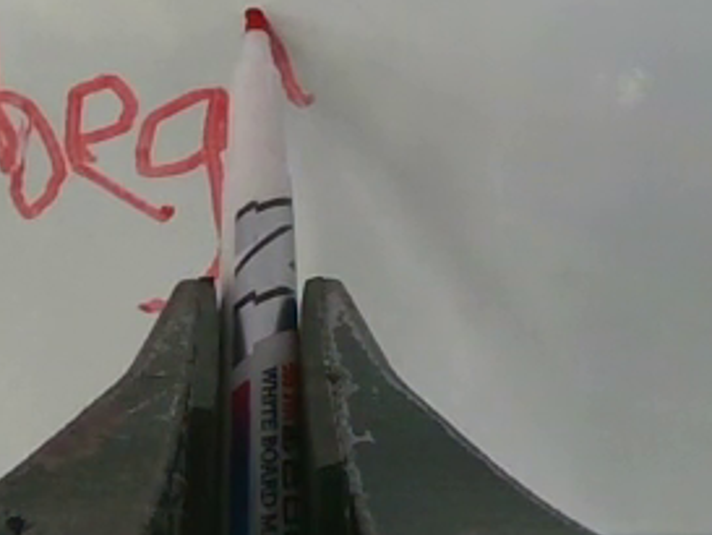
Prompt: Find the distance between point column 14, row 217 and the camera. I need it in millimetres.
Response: about 213 mm

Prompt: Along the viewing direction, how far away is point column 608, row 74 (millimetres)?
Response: about 168 mm

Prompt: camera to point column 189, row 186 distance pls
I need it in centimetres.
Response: about 19.9 cm

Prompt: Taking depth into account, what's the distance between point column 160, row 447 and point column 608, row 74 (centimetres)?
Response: about 10.5 cm

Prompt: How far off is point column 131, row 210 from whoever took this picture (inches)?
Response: about 8.1 in

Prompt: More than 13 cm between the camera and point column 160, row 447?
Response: no

